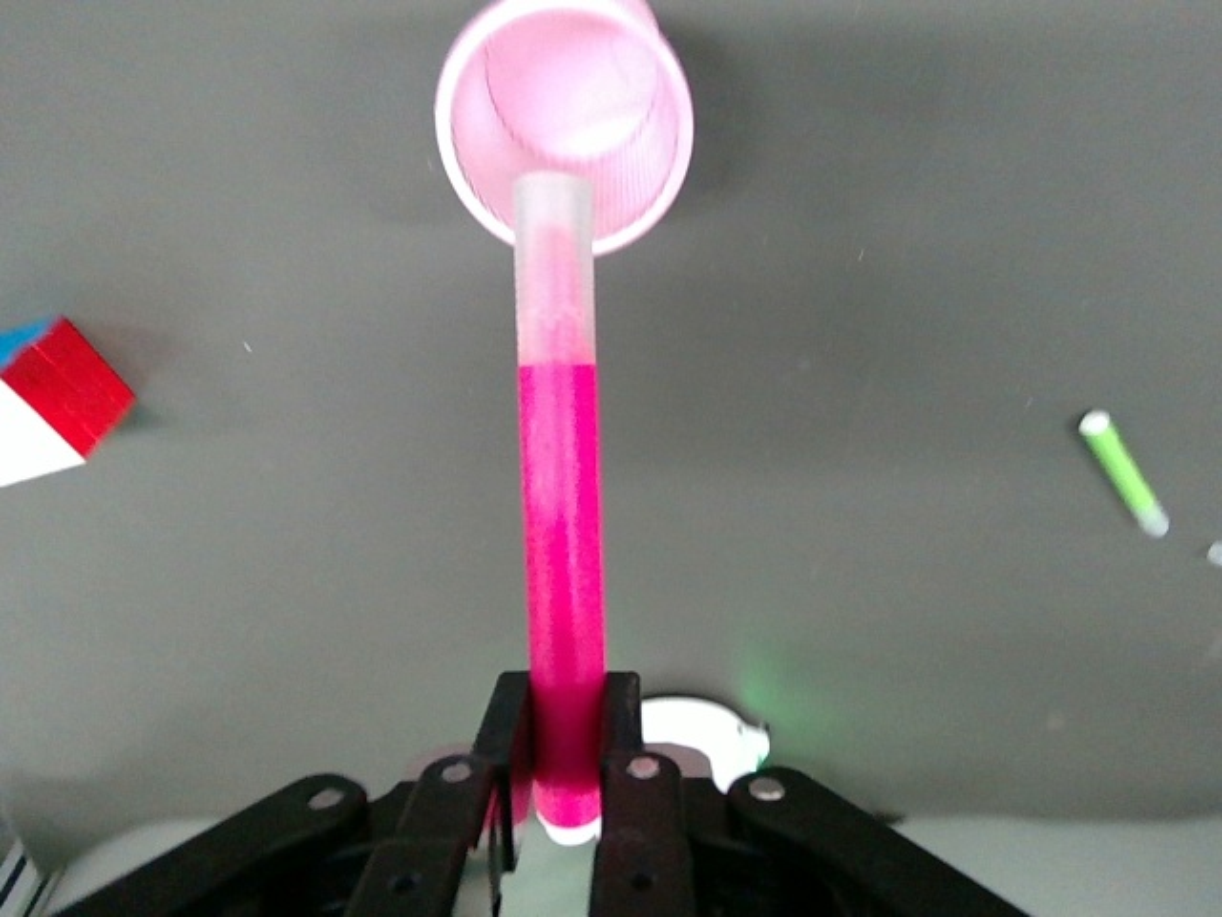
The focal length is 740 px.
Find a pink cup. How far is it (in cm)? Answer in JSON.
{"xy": [569, 86], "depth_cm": 33.3}
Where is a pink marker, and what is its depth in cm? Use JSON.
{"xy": [554, 211], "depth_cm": 14.1}
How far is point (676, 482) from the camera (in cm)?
49.8
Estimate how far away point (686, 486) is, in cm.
49.9
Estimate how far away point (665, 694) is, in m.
0.66
